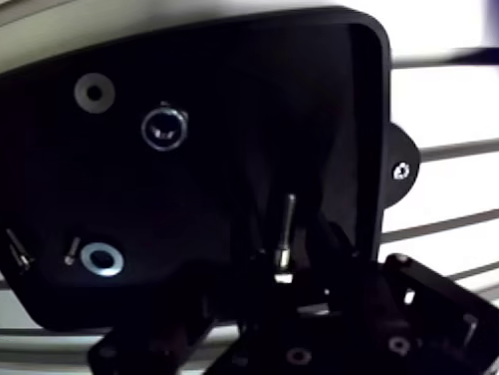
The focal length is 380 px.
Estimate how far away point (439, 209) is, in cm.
18.8
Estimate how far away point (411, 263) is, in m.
0.127
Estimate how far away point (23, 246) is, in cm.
18.5
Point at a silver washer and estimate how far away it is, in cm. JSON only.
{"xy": [96, 246], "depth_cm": 18.7}
